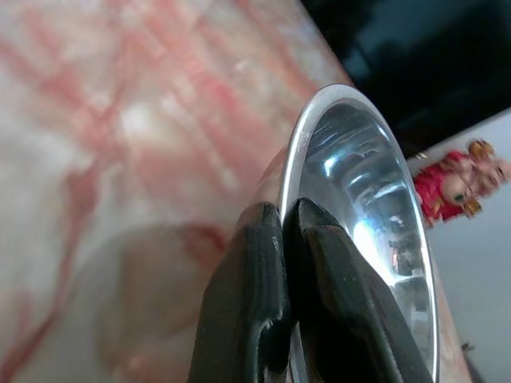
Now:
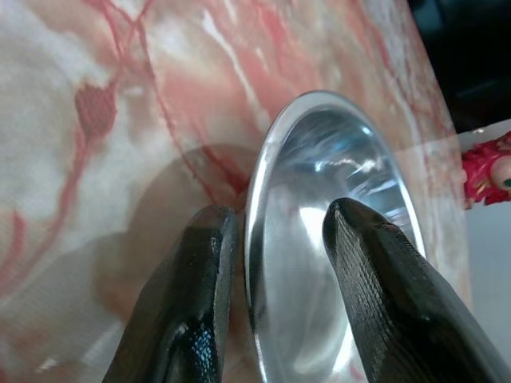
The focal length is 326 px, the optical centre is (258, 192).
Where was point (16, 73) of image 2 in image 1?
[13, 168]
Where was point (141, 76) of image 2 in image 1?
[119, 155]
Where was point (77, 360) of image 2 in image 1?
out of view
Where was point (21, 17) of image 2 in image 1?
[14, 119]
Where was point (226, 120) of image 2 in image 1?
[196, 182]
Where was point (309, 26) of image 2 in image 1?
[256, 90]
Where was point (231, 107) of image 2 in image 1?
[199, 170]
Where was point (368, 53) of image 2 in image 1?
hidden
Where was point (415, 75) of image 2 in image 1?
hidden
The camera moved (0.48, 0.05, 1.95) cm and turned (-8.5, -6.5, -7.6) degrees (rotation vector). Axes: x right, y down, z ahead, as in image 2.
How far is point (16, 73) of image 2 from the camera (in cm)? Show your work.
Same point in image 1: (13, 168)
Lens distortion: small
Corrected for the turn = (13, 168) rotated by (8.5, 6.5, 7.6) degrees = (69, 93)
Shift in x = 69 - 16 = 53 px
Pixels from centre = 69 - 258 = -189 px
Depth = (focal length × move right - pixels from centre × move ahead) / shift = (326 × 0.48 - (-189) × 1.95) / 53 = (156.48 - (-368.55)) / 53 = 525.03 / 53 = 9.9 cm
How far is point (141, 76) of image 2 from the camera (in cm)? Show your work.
Same point in image 1: (119, 155)
Lens distortion: small
Corrected for the turn = (119, 155) rotated by (8.5, 6.5, 7.6) degrees = (166, 92)
Shift in x = 166 - 141 = 25 px
Pixels from centre = 166 - 258 = -92 px
Depth = (focal length × move right - pixels from centre × move ahead) / shift = (326 × 0.48 - (-92) × 1.95) / 25 = (156.48 - (-179.4)) / 25 = 335.88 / 25 = 13.4 cm
